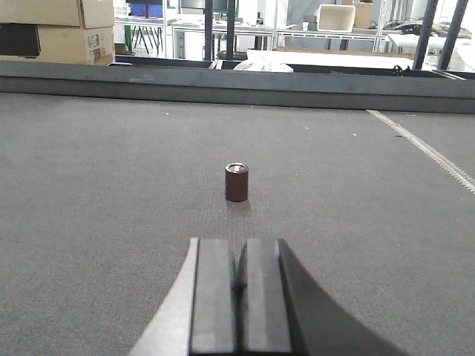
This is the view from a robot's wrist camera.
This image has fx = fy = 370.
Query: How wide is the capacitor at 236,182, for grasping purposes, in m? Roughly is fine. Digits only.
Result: 0.03
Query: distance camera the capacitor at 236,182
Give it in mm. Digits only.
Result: 447
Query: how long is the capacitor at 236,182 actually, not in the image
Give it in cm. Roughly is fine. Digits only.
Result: 5
